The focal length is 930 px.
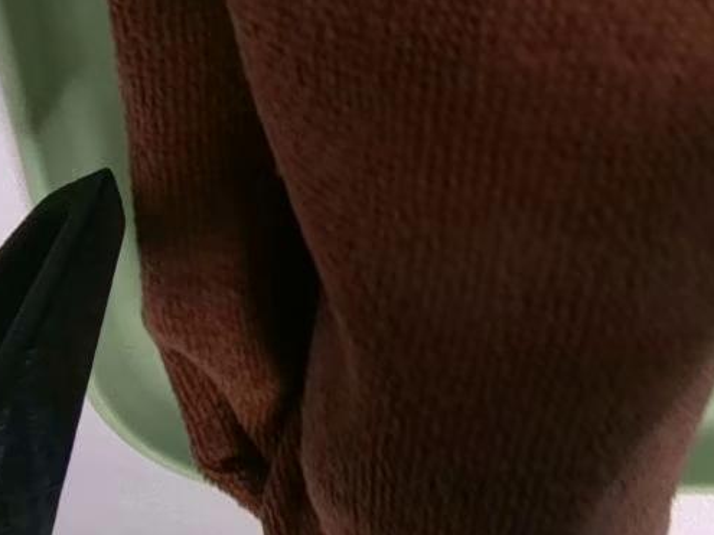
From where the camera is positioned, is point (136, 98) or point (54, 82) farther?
point (54, 82)

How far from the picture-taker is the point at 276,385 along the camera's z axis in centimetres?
13.9

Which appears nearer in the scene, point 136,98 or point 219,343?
point 136,98

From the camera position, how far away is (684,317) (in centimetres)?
8.2

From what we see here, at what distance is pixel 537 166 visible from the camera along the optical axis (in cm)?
7.5

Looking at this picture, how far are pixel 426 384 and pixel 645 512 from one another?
0.039 metres

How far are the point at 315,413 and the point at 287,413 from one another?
31mm

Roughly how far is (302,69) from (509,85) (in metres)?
0.019

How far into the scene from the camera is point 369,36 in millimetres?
76

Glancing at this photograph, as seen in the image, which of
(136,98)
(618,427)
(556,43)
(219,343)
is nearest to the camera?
(556,43)

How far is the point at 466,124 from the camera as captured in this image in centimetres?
7.6

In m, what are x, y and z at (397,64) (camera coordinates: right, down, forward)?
(0.003, -0.017, 0.076)

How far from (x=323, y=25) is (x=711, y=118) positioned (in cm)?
3.2

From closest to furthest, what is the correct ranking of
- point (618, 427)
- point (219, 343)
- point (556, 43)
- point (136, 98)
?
point (556, 43), point (618, 427), point (136, 98), point (219, 343)

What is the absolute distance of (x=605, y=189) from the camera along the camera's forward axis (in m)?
0.075

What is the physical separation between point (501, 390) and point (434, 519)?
0.068ft

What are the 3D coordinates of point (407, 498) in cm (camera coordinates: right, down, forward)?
(0.6, 2.5, 10.2)

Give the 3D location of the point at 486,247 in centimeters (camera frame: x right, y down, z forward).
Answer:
(1.1, -0.2, 8.1)

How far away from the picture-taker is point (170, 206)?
12.0 centimetres

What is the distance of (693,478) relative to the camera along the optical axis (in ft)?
0.618

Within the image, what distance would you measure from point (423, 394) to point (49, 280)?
42mm

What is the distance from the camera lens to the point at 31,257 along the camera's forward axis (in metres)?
0.105
